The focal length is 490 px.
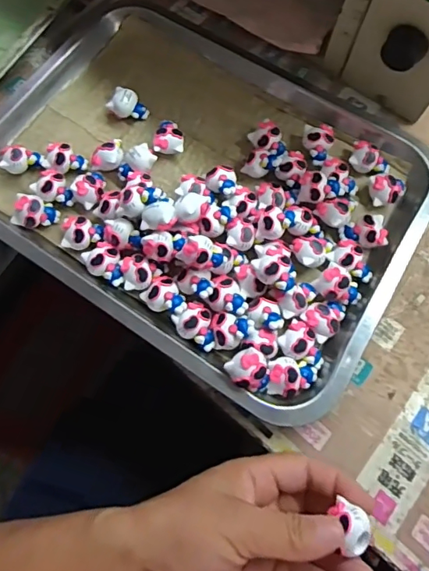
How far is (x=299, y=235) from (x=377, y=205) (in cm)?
7.1

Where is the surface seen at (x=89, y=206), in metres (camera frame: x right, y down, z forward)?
(-0.100, -0.064, 0.385)

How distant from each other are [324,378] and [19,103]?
334 millimetres

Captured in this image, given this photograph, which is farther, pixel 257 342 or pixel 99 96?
pixel 99 96

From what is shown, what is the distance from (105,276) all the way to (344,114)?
0.252 metres

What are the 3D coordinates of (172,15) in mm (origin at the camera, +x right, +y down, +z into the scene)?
(-40, -261, 441)

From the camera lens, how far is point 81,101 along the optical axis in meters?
0.420

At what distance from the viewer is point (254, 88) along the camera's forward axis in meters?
0.429

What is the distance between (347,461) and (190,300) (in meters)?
0.152

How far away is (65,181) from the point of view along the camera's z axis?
1.263ft

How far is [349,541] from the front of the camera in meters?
0.289

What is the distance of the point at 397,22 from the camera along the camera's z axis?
0.351m

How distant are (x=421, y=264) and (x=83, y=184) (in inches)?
10.81

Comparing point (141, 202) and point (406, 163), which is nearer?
point (141, 202)

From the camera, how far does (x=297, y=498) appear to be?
33.4 cm

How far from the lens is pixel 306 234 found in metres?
0.383

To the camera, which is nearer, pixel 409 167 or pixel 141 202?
pixel 141 202

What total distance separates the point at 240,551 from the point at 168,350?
12.5 cm

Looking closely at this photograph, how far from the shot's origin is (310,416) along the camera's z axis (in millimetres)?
346

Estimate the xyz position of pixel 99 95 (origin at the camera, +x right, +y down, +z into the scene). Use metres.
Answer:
(-0.105, -0.173, 0.422)

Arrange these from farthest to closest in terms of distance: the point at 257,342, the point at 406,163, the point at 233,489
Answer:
the point at 406,163 > the point at 257,342 > the point at 233,489

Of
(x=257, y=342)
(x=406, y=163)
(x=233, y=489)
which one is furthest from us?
(x=406, y=163)

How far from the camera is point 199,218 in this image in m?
0.372
